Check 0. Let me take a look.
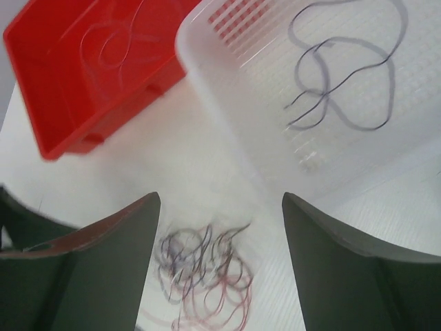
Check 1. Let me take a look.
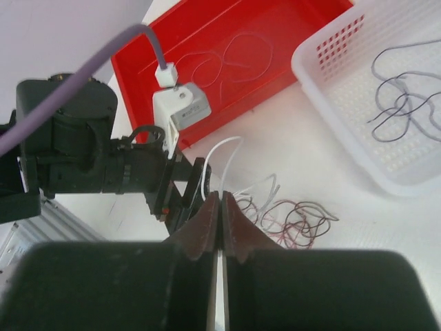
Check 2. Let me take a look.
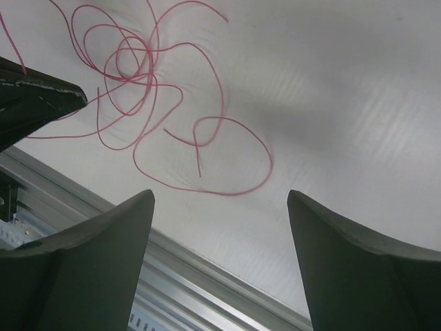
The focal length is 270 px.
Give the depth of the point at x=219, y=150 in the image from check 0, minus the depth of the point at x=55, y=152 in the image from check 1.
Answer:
0.188 metres
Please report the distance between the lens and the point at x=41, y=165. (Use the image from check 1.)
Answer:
0.225 metres
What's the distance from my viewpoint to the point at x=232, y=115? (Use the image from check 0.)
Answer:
0.300 metres
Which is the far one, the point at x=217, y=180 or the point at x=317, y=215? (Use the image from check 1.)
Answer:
the point at x=217, y=180
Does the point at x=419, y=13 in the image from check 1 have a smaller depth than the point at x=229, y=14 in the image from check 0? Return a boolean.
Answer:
false
